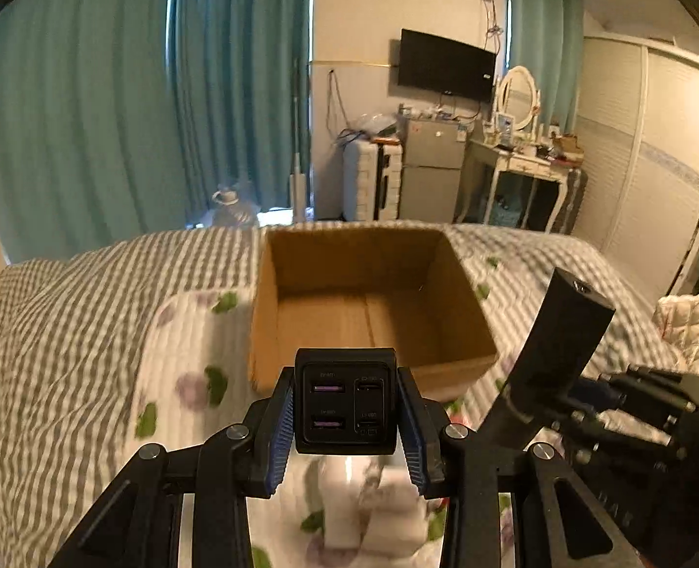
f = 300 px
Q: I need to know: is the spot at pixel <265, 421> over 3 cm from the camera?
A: Yes.
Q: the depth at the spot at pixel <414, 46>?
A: 146.4 cm.
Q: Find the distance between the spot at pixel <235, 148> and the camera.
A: 184.3 cm.
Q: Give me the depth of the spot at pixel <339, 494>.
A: 21.6 cm.
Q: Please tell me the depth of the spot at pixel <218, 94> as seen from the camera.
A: 158.9 cm.
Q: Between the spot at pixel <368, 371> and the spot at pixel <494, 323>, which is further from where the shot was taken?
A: The spot at pixel <494, 323>.
